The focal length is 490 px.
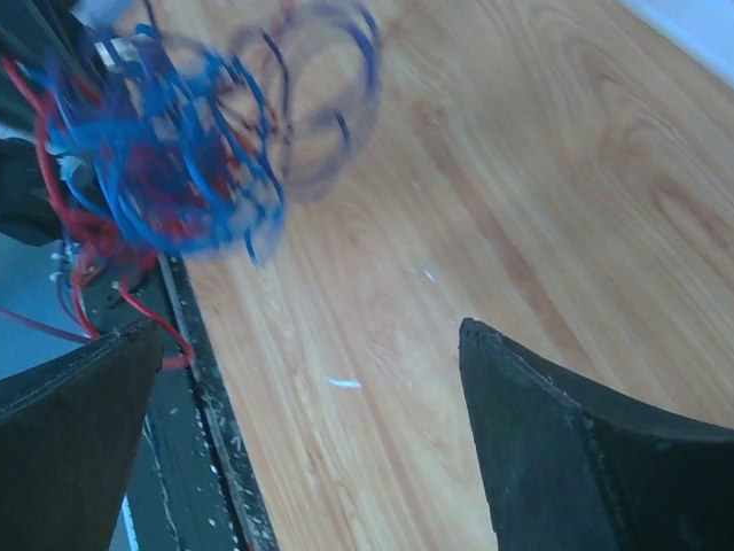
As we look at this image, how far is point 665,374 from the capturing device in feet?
0.959

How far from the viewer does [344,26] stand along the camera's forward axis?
1.432ft

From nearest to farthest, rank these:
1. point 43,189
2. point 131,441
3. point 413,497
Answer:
point 131,441
point 413,497
point 43,189

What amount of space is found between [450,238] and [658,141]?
13.8 cm

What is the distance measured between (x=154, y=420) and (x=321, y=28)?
0.407 meters

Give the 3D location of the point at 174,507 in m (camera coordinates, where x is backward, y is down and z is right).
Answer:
(-0.436, 0.213, -0.176)

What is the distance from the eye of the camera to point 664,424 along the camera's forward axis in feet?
0.243

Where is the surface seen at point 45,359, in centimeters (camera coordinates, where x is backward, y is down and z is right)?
(-56.2, 10.2, -39.0)

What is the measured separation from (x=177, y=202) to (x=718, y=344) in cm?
29.4

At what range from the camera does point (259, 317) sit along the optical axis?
0.431m

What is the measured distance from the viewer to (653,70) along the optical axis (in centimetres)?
31.9

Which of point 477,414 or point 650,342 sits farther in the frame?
point 650,342

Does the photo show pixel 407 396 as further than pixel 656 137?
Yes

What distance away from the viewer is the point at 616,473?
2.73 inches

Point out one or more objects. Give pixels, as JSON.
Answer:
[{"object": "blurred cables", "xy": [169, 160]}]

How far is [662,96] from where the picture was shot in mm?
314

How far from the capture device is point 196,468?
43.4cm

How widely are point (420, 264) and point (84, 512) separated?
29.5 centimetres
